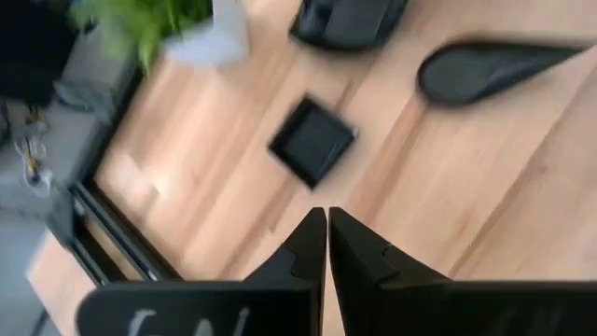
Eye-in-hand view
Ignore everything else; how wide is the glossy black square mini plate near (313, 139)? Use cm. Around 6.0 centimetres across.
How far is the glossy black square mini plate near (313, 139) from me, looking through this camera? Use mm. It's 271 millimetres away.
